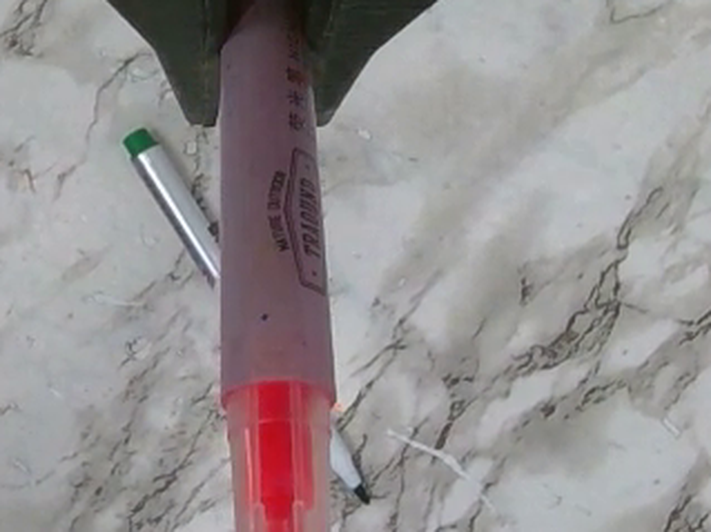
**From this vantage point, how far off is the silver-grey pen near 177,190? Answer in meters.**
0.269 metres

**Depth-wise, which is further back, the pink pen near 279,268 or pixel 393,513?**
pixel 393,513

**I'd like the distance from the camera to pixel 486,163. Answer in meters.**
0.271 metres

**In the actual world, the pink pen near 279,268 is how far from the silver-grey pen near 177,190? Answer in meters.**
0.190 metres

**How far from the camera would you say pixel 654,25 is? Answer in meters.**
0.267 metres

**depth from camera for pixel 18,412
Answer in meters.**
0.282 metres

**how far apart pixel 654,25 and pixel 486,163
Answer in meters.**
0.062 metres

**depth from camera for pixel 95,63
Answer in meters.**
0.275 metres

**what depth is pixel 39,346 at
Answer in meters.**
0.281 metres

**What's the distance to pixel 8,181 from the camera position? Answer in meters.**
0.278 metres

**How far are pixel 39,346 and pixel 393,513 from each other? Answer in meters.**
0.125 metres

